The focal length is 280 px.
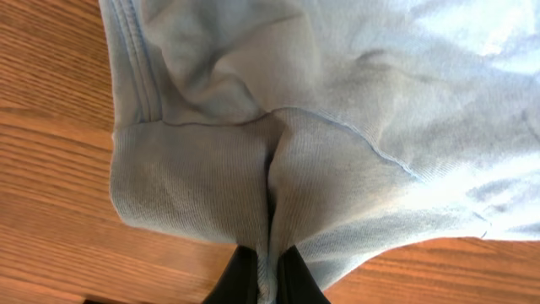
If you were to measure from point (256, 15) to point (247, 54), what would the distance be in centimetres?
1.9

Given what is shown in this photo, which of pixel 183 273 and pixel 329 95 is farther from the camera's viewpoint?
pixel 183 273

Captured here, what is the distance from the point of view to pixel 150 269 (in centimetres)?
24.0

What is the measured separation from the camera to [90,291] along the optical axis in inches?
10.23

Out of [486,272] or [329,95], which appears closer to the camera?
[329,95]

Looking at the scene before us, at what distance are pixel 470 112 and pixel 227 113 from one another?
14.1 centimetres

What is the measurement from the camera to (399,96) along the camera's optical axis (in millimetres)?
152

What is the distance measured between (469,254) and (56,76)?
308 millimetres

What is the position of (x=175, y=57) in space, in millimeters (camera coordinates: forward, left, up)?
(143, 50, 50)

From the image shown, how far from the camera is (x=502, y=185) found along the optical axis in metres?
0.17

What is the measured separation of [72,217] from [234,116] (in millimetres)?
160

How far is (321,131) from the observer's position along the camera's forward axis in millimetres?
159

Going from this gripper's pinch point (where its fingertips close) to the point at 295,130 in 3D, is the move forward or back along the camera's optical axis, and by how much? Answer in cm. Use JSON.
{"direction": "forward", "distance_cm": 6.2}

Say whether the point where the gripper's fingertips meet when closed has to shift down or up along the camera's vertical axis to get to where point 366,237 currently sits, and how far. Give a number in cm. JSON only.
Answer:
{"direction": "down", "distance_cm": 2.0}

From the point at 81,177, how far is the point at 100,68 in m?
0.09

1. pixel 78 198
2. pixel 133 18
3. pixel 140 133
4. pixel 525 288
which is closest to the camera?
pixel 133 18

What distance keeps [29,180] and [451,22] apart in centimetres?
28.1

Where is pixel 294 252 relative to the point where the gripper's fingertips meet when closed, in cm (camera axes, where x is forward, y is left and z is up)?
(-1.6, -0.8, 0.5)

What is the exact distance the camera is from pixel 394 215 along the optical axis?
0.569 feet

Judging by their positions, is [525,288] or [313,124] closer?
[313,124]

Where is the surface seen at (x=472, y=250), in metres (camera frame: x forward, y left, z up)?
(0.208, -0.155, -0.075)

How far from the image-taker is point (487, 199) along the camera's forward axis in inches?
6.94

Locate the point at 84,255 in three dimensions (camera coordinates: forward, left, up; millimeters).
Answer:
(234, 161, -89)

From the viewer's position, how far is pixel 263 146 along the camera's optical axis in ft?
0.52

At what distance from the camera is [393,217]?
0.17 metres

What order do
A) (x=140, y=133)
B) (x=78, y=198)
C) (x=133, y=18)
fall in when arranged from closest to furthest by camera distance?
(x=133, y=18) → (x=140, y=133) → (x=78, y=198)

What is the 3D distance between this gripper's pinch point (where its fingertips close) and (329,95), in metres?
0.09
